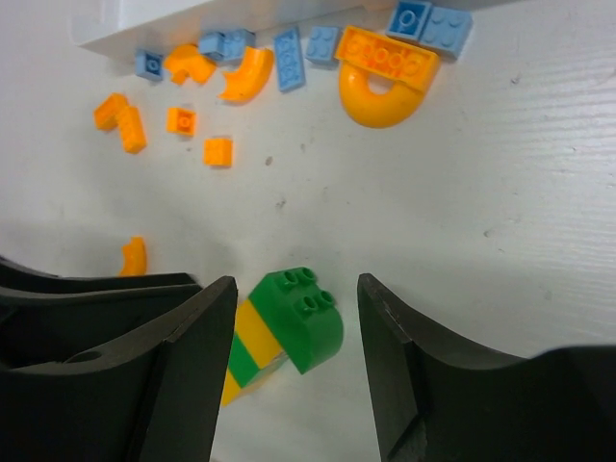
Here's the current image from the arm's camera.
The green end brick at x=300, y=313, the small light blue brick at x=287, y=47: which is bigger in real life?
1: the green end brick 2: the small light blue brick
1
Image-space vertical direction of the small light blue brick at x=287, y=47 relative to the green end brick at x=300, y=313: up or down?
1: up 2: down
1
